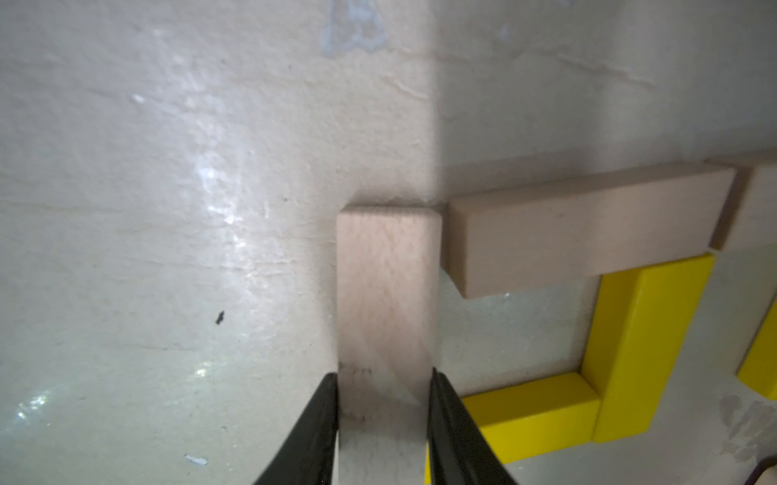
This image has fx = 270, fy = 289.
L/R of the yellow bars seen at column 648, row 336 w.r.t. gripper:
right
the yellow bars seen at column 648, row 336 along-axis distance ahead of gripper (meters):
0.018
